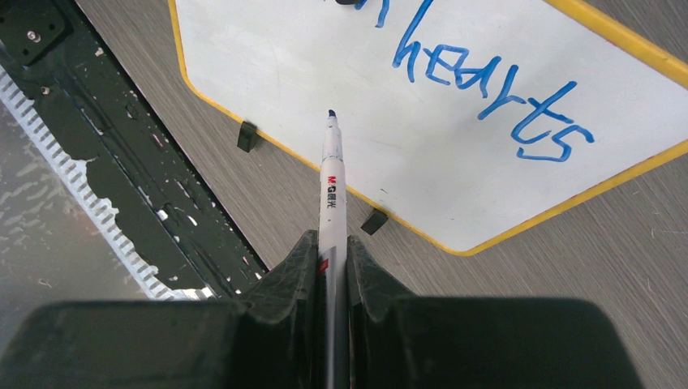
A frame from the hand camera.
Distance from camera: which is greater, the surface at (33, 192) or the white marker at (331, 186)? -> The surface at (33, 192)
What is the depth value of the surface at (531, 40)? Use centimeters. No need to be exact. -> 16 centimeters
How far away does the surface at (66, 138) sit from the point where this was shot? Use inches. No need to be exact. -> 14 inches
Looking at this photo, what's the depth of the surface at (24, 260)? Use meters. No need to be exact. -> 0.39 meters
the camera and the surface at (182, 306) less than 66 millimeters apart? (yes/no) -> Yes
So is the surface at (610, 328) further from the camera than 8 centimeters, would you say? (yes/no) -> No
